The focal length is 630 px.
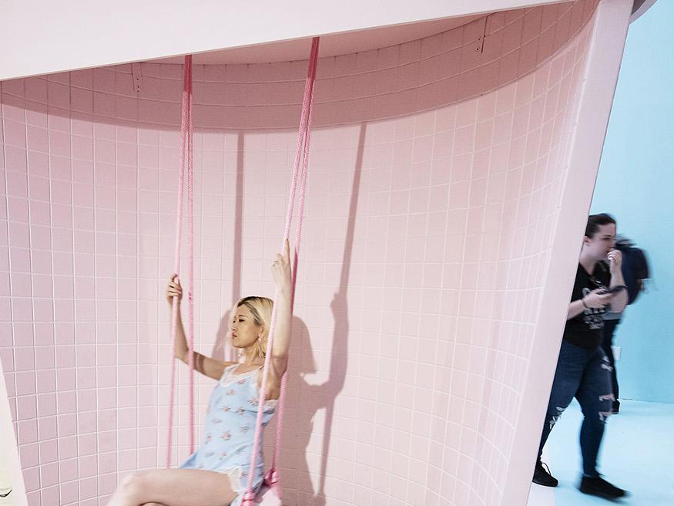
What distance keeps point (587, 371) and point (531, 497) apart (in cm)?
78

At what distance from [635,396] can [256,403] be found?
4.22 metres

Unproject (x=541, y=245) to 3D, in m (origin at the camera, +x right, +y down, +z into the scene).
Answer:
(0.51, 0.01, 1.77)

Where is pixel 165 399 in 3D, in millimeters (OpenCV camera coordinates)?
(-751, 643, 2592)

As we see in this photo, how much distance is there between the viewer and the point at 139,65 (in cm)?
250

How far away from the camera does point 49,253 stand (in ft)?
7.33

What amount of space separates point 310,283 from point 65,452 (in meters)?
1.20

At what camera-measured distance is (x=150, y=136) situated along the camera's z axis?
2.54 metres

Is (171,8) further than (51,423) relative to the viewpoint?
No

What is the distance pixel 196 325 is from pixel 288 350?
22.9 inches

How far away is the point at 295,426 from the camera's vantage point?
2.68m

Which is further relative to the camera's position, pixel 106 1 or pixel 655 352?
pixel 655 352

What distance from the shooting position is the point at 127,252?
2.49 m

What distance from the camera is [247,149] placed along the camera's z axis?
2.66 meters

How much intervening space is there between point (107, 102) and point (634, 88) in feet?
13.5

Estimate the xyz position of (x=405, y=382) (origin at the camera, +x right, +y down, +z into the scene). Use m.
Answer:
(0.25, 0.52, 2.47)

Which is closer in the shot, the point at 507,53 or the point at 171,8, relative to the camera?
the point at 171,8

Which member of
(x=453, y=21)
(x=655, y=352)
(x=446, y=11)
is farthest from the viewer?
(x=655, y=352)

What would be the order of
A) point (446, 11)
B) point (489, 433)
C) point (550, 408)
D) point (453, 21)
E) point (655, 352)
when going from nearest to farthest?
point (446, 11) < point (489, 433) < point (453, 21) < point (550, 408) < point (655, 352)

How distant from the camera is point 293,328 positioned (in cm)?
264

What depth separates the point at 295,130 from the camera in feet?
8.68

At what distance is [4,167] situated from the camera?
211cm

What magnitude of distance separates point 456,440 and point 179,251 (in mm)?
1160
